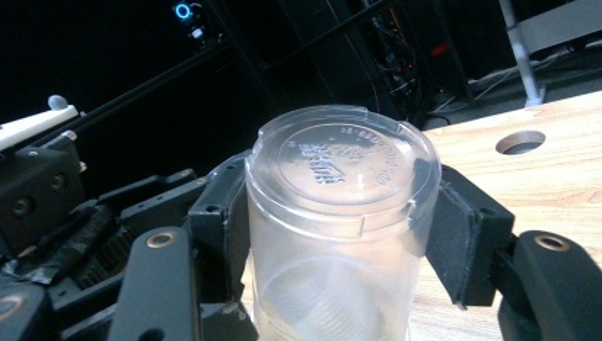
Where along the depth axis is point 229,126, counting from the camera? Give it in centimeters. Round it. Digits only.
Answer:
144
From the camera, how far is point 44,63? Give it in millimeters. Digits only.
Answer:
1052
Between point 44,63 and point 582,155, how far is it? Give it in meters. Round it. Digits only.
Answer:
1.40
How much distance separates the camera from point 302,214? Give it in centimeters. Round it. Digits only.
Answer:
6
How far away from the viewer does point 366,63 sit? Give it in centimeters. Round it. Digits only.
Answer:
156
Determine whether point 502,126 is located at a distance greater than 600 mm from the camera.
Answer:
No.
